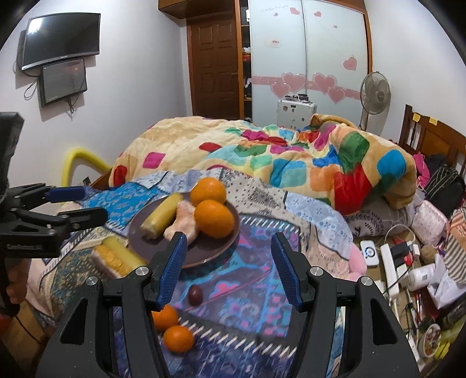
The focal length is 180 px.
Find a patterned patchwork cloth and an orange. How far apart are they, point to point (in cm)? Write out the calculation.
Patterned patchwork cloth: at (335, 163), depth ≈ 54.5 cm
Orange: at (214, 219), depth ≈ 24.5 cm
Offset in the image plane ≈ 42.2 cm
Depth offset = 54.5 - 24.5 = 30.0 cm
Straight-line distance = √(offset in the image plane² + depth offset²) = √(42.2² + 30.0²) = 51.8 cm
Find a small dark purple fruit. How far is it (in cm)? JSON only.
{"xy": [194, 293], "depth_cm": 19.2}
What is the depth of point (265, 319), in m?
0.169
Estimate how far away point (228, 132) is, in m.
0.865
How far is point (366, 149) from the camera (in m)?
0.436
